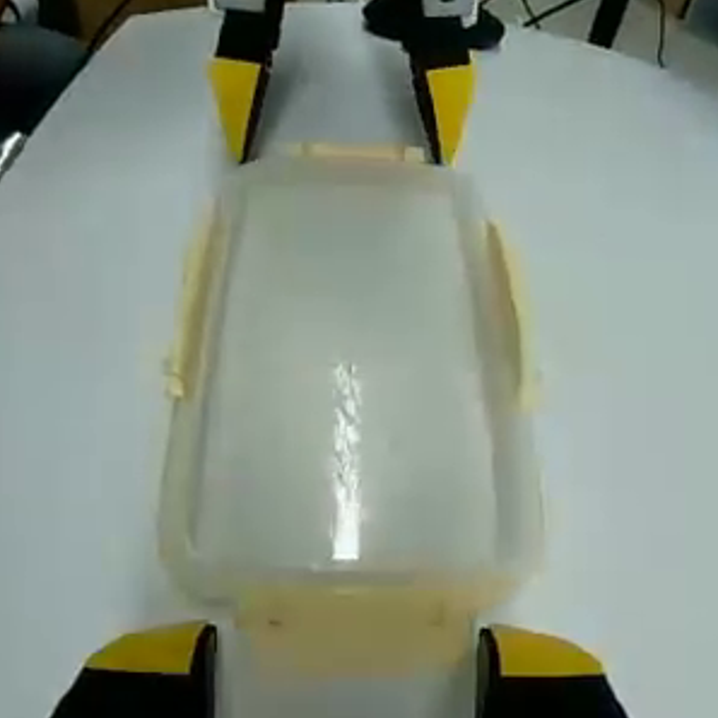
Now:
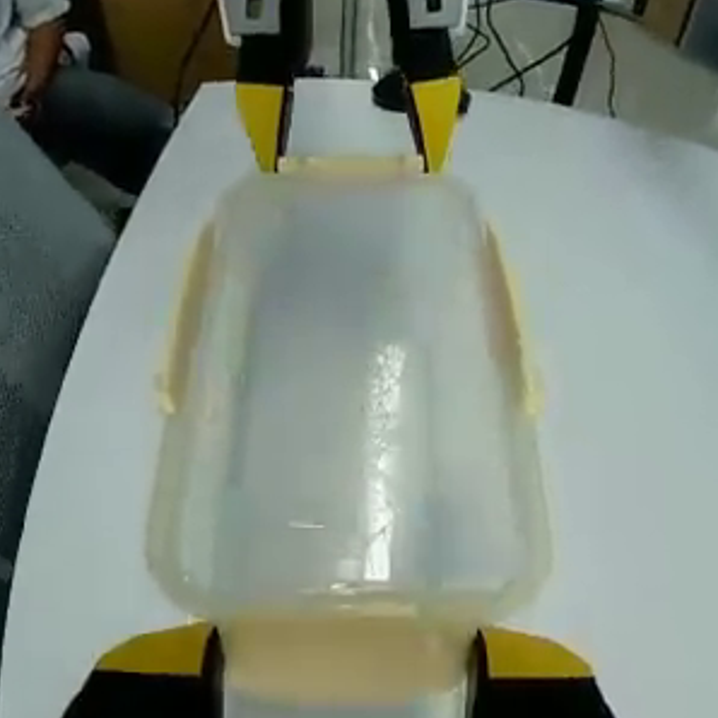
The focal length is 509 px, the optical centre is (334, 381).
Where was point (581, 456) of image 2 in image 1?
[706, 651]
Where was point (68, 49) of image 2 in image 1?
[13, 6]
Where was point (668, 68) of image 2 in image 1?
[673, 40]
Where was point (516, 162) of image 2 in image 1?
[578, 119]
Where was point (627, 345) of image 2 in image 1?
out of view
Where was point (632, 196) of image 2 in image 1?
out of view
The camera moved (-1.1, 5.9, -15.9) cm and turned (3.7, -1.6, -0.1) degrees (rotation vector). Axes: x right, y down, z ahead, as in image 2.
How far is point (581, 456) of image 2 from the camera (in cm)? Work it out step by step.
Match in image 1: (706, 651)
Lens distortion: too large to triangulate
Depth by eye ≈ 27.4 cm
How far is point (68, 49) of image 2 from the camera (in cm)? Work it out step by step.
Match in image 1: (13, 6)
Lens distortion: too large to triangulate
Depth by eye ≈ 91.5 cm
